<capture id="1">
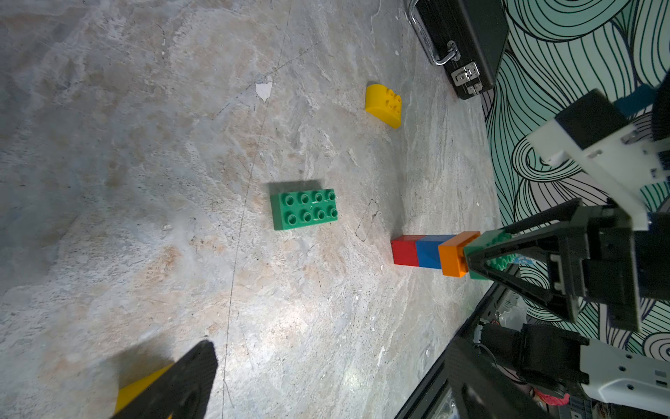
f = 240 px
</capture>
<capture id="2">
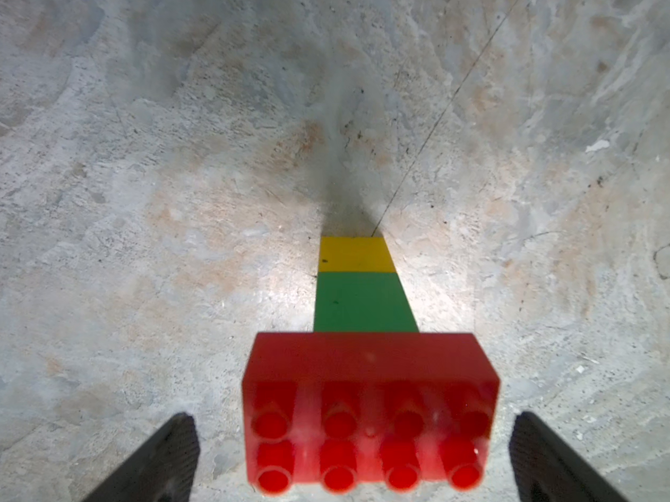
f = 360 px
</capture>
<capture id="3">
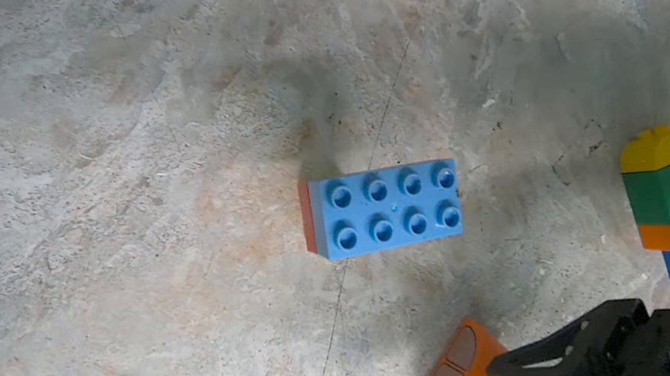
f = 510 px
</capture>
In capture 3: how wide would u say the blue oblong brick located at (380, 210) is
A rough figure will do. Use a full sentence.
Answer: From the image, the width of the blue oblong brick located at (380, 210) is estimated at 3 centimeters.
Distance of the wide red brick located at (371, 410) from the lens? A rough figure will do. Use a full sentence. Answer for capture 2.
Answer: From the lens, the wide red brick located at (371, 410) is about 9 centimeters away.
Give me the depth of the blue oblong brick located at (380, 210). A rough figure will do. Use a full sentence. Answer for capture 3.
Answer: The blue oblong brick located at (380, 210) lies at roughly 22 centimeters from the camera.
